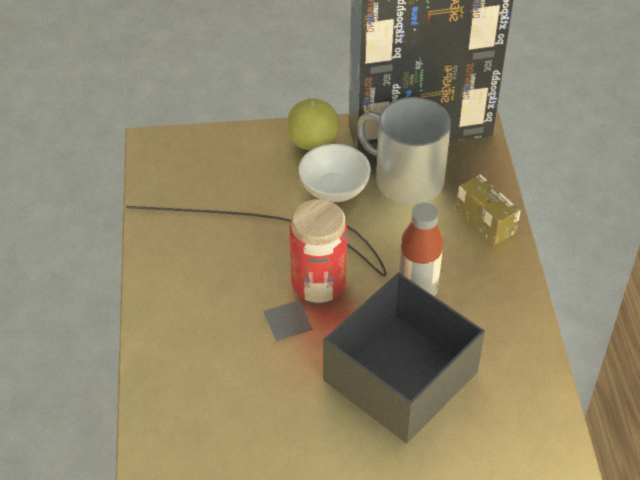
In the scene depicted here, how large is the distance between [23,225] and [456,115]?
4.849ft

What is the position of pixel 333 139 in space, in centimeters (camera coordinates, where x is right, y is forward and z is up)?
(1.8, 156.3, 13.7)

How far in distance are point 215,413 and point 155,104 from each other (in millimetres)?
1812

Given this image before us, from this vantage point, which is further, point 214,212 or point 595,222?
point 595,222

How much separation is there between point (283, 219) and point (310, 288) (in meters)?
0.146

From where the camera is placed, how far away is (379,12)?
139.6 cm

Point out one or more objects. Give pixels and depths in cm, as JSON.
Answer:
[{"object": "box", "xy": [487, 209], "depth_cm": 144.9}, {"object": "bottle", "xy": [422, 248], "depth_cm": 131.3}]

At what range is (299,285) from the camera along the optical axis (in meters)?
1.391

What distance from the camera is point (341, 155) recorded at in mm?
1545

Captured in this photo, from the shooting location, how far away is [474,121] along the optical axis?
1.571 m

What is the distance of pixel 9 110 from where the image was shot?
299.0 cm

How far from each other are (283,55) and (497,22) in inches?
68.13

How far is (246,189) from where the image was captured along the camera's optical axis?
1.534m

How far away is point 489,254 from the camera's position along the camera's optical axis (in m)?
1.458

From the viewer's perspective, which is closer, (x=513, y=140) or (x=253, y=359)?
(x=253, y=359)

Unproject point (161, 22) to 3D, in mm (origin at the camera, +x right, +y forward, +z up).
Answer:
(-445, 3225, 611)

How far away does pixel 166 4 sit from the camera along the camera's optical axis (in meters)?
3.279

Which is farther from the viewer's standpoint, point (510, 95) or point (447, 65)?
point (510, 95)
